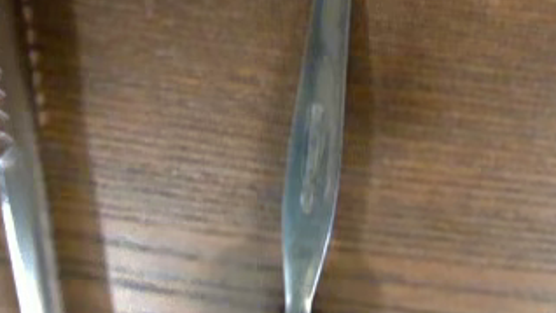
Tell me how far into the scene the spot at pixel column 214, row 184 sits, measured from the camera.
14.0 centimetres.
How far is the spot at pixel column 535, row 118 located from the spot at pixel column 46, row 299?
13.2 centimetres.
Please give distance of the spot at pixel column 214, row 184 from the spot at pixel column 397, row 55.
5.3 centimetres.
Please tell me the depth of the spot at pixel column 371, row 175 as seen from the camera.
12.9 centimetres.
